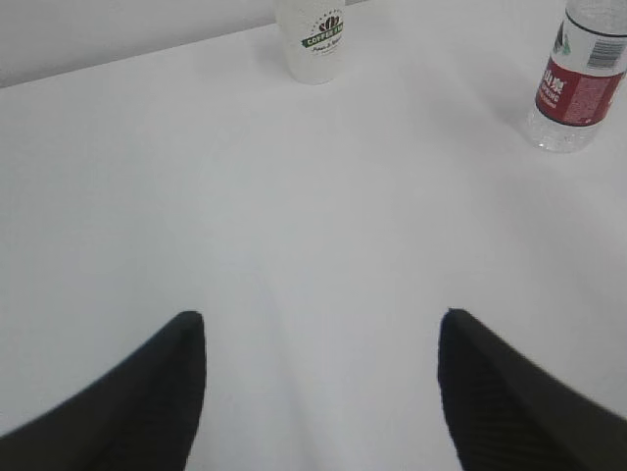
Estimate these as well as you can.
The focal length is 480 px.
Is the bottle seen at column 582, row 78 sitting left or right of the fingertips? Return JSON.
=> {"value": "right"}
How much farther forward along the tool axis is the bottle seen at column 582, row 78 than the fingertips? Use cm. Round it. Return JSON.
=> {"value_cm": 32}
